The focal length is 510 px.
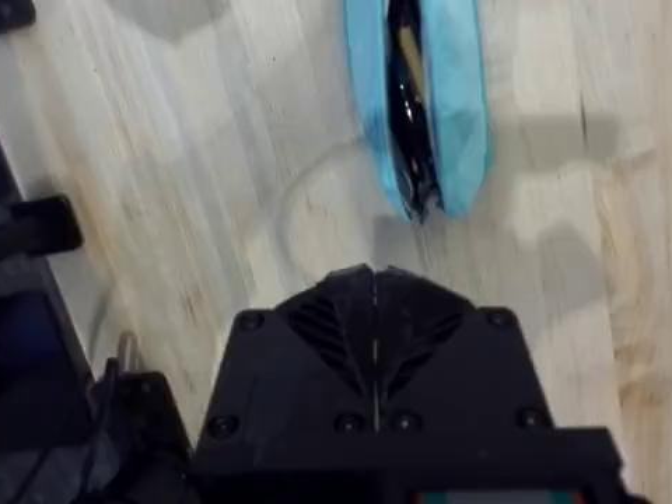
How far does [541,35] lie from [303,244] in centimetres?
23.0

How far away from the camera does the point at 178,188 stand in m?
0.417

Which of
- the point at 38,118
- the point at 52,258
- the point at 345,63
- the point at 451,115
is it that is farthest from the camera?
the point at 52,258

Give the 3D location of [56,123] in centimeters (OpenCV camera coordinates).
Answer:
(-22.0, -10.1, 41.9)

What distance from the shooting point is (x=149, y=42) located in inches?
15.28

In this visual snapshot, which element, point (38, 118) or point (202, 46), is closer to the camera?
point (202, 46)

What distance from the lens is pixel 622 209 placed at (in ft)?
1.182

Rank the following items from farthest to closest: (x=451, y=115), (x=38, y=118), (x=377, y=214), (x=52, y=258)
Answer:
1. (x=52, y=258)
2. (x=38, y=118)
3. (x=377, y=214)
4. (x=451, y=115)

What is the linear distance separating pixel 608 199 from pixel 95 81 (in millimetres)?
395

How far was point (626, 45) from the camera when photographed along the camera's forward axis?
33.2 centimetres

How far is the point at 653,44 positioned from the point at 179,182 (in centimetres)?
35.8

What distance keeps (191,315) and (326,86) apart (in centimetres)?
22.3

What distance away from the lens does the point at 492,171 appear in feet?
1.212

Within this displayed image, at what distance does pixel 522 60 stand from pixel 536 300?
17.9 centimetres

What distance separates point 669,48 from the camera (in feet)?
1.074

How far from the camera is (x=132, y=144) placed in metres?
0.413

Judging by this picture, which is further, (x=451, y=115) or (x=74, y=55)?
(x=74, y=55)

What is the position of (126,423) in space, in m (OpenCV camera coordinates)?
(-0.185, 0.152, 0.470)

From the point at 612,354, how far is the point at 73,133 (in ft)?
1.512

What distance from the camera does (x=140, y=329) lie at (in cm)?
45.9

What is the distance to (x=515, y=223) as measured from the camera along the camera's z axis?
0.377 metres

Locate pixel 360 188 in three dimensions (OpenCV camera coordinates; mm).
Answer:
(19, -49, 391)

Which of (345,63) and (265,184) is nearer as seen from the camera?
(345,63)
